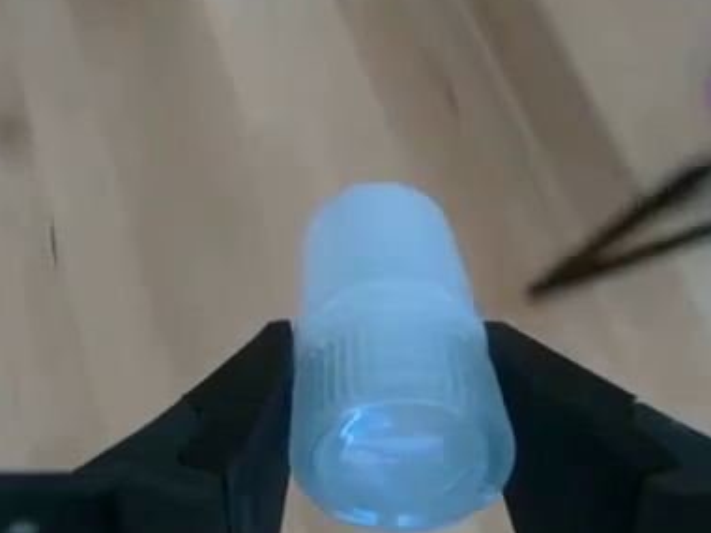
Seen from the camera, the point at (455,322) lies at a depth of 94 mm.
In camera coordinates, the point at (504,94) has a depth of 440 mm.
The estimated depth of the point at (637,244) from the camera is 412 mm.
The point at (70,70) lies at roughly 422 mm from the camera.
